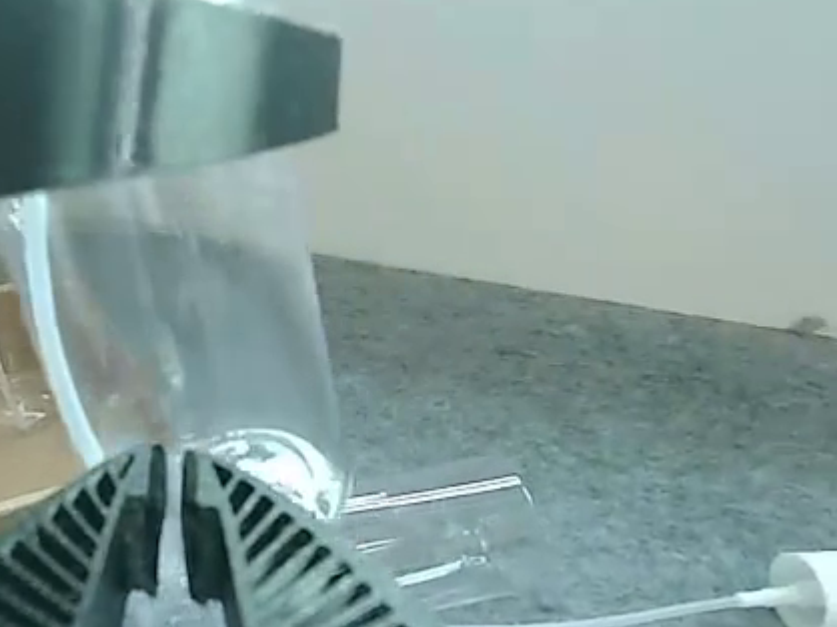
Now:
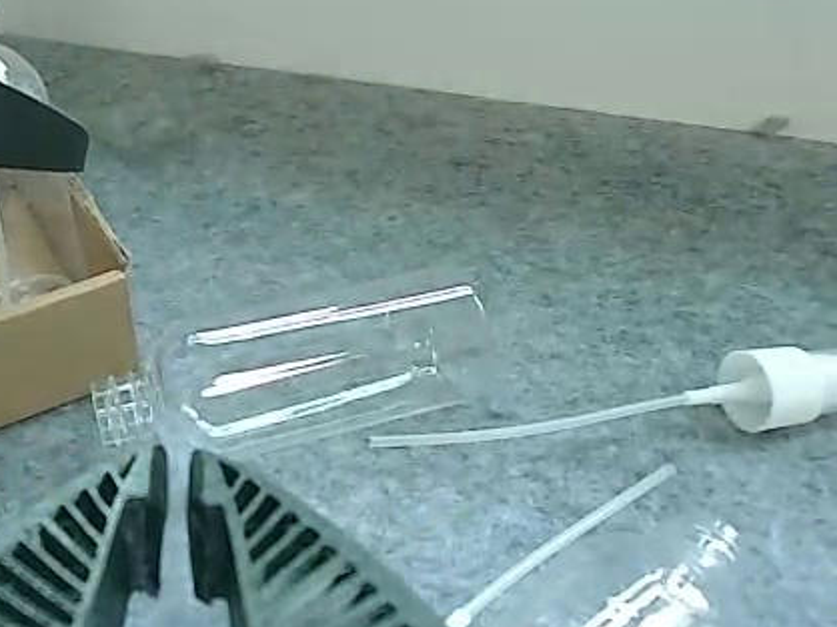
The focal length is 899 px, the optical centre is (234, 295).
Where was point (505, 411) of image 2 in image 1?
[555, 605]
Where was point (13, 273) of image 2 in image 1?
[68, 447]
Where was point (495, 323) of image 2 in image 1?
[543, 514]
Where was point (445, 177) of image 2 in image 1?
[490, 365]
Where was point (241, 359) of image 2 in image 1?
hidden
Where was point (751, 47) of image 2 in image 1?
[784, 251]
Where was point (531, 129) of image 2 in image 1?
[572, 321]
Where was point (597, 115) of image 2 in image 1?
[637, 310]
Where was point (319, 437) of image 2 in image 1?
hidden
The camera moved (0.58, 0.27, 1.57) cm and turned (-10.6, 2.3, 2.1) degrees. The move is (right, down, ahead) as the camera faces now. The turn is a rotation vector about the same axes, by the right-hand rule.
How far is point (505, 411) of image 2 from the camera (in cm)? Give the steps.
In image 1: (555, 605)
Lens distortion: small
Corrected for the turn = (555, 605) rotated by (10.6, -2.3, -2.1) degrees = (510, 415)
Disparity in x = 510 - 505 = 5 px, too small to triangulate
Estimated depth ≈ 26.7 cm
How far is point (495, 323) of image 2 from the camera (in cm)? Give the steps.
In image 1: (543, 514)
Lens distortion: small
Corrected for the turn = (543, 514) rotated by (10.6, -2.3, -2.1) degrees = (500, 332)
Disparity in y = 332 - 323 = 9 px, too small to triangulate
Estimated depth ≈ 30.0 cm
